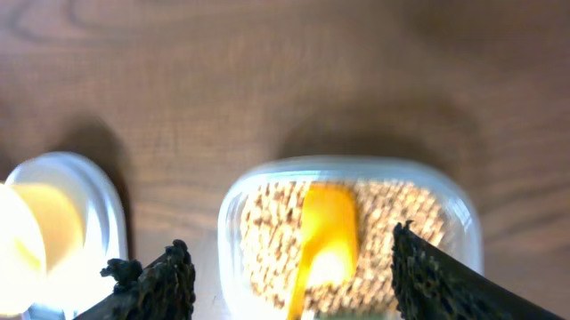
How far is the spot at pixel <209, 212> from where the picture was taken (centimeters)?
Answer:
28.5 centimeters
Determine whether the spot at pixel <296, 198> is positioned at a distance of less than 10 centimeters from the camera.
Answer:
no
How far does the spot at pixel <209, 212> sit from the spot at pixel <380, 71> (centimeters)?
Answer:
20.2 centimeters
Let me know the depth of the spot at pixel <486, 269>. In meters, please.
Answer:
0.220 meters
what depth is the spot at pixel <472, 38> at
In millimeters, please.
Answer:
211 millimeters
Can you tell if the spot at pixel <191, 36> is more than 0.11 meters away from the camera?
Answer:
yes
